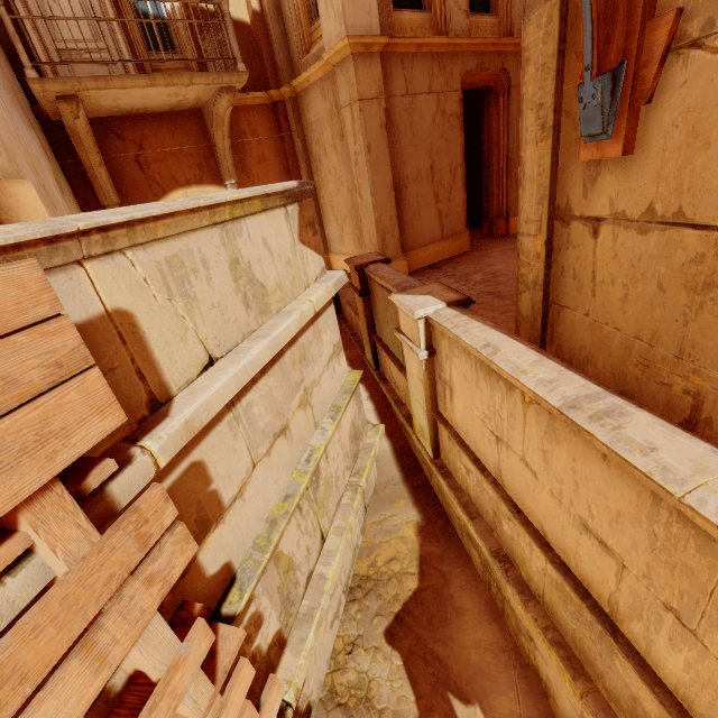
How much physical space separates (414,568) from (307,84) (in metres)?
9.97

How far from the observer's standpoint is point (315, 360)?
11.5 feet

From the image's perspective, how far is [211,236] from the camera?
2176mm

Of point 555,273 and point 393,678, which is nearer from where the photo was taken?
point 555,273

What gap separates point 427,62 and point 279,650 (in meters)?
10.2

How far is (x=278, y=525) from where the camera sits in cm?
261

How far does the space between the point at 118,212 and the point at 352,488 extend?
3.32m

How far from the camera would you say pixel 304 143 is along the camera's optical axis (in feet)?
31.0

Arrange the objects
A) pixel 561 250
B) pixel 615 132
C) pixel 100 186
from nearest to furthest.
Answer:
pixel 615 132, pixel 561 250, pixel 100 186

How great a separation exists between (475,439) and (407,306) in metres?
1.34

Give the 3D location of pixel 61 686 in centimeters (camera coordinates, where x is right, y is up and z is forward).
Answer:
(-90, -99, 109)

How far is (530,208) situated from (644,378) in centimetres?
132

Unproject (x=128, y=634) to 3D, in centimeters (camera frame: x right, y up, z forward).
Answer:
(-83, -99, 129)

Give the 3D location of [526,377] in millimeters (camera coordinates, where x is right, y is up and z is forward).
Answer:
(981, -108, 2100)

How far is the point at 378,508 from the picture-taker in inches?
187

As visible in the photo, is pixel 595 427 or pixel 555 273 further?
pixel 555 273

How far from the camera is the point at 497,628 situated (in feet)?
11.4

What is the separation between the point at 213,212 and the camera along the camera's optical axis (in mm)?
2148

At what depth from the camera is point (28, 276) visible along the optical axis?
3.39 feet

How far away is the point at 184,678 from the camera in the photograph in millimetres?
1537

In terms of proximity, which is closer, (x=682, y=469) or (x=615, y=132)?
(x=682, y=469)

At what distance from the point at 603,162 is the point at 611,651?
267 centimetres

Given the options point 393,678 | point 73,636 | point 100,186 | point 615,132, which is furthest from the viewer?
point 100,186
